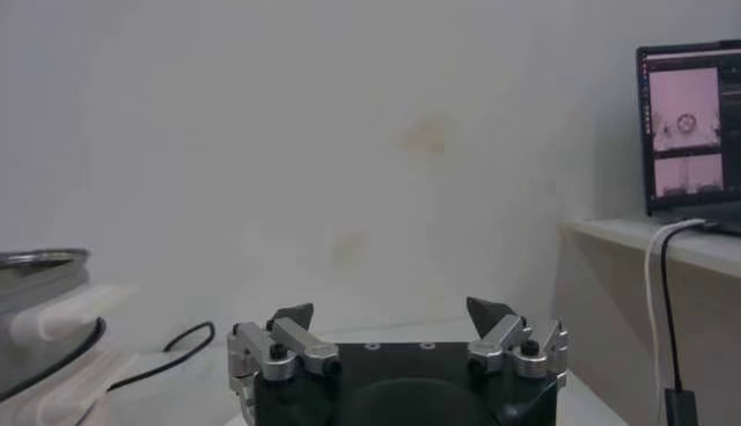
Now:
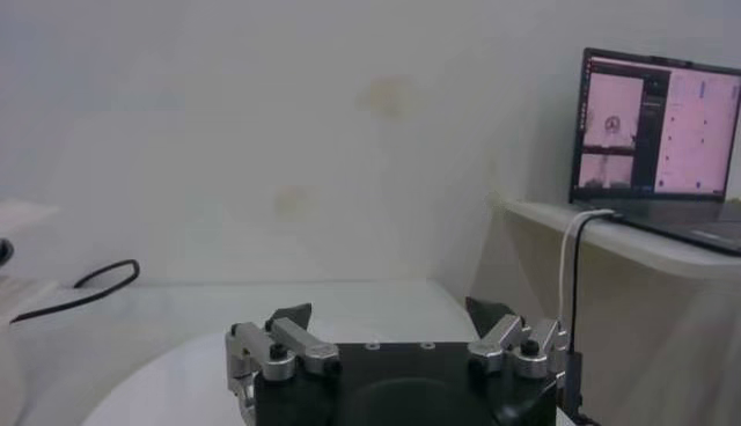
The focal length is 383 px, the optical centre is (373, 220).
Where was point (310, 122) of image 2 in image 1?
[359, 171]
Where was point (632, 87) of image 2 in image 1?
[703, 78]
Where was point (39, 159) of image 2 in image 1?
[131, 238]
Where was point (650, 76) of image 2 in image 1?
[724, 63]
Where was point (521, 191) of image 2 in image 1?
[591, 210]
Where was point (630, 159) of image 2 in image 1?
[717, 157]
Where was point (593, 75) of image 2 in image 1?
[652, 75]
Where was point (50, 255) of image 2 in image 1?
[143, 322]
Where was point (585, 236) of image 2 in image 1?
[670, 253]
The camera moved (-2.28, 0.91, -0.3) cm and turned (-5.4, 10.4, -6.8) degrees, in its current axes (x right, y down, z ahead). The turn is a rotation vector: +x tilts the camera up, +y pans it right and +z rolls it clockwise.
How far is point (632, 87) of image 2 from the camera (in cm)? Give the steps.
Same point in image 1: (703, 78)
Lens distortion: small
With the camera's turn undone = (703, 78) rotated by (5.4, -10.4, 6.8) degrees = (620, 90)
Parallax in x = 620 - 632 = -12 px
Pixels from centre = 620 - 373 = 247 px
Depth = (focal length · move right - pixels from centre · move ahead) / parallax = (383 · (-2.28) - 247 · (-0.3)) / (-12) = (-873.24 - (-74.1)) / (-12) = -799.14 / (-12) = 66.6 cm
